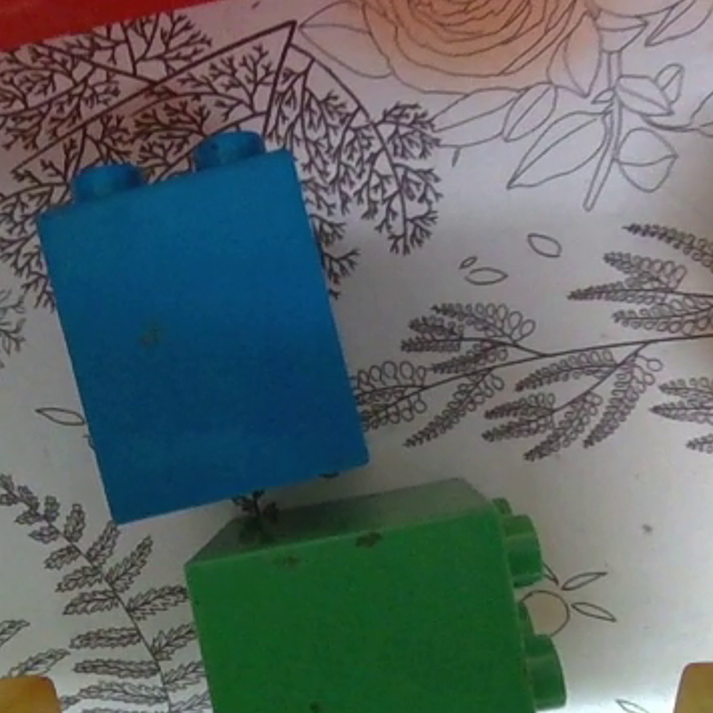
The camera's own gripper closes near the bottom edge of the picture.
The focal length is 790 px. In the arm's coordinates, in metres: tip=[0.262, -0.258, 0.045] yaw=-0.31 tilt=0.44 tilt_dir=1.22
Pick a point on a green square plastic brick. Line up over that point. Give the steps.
Green square plastic brick: pixel (366, 643)
Going straight down, the gripper lands at: (367, 709)
Error right in the picture: about 0.000 m
Error up in the picture: about 0.007 m
Picture right, in the arm's axes = (cos(yaw), sin(yaw)) = (cos(-0.31), sin(-0.31)) = (0.952, -0.305)
Picture up, in the arm's axes = (-sin(yaw), cos(yaw)) = (0.305, 0.952)
Move = error right * picture right + error up * picture up = 0.000 * (0.952, -0.305) + 0.007 * (0.305, 0.952) = (0.002, 0.007) m
Target = tip + move = (0.262, -0.258) + (0.002, 0.007) = (0.264, -0.251) m
Distance to move = sqrt(0.002^2 + 0.007^2) = 0.007 m
Lined up before moving (within 0.02 m)? 0.007 < 0.02, so yes
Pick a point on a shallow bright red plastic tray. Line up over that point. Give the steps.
Shallow bright red plastic tray: pixel (5, 21)
Going straight down, the gripper lands at: (367, 709)
Error right in the picture: about -0.042 m
Error up in the picture: about 0.083 m
Picture right, in the arm's axes = (cos(yaw), sin(yaw)) = (cos(-0.31), sin(-0.31)) = (0.952, -0.305)
Picture up, in the arm's axes = (-sin(yaw), cos(yaw)) = (0.305, 0.952)
Move = error right * picture right + error up * picture up = -0.042 * (0.952, -0.305) + 0.083 * (0.305, 0.952) = (-0.015, 0.092) m
Target = tip + move = (0.262, -0.258) + (-0.015, 0.092) = (0.247, -0.166) m
Distance to move = sqrt((-0.015)^2 + 0.092^2) = 0.093 m
Lined up before moving (within 0.02 m)? 0.093 >= 0.02, so no
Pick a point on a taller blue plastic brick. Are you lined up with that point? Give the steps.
Taller blue plastic brick: pixel (205, 332)
Going straight down, the gripper lands at: (367, 709)
Error right in the picture: about -0.018 m
Error up in the picture: about 0.044 m
Picture right, in the arm's axes = (cos(yaw), sin(yaw)) = (cos(-0.31), sin(-0.31)) = (0.952, -0.305)
Picture up, in the arm's axes = (-sin(yaw), cos(yaw)) = (0.305, 0.952)
Move = error right * picture right + error up * picture up = -0.018 * (0.952, -0.305) + 0.044 * (0.305, 0.952) = (-0.004, 0.047) m
Target = tip + move = (0.262, -0.258) + (-0.004, 0.047) = (0.258, -0.211) m
Distance to move = sqrt((-0.004)^2 + 0.047^2) = 0.047 m
Lined up (within 0.02 m)? 0.047 >= 0.02, so no
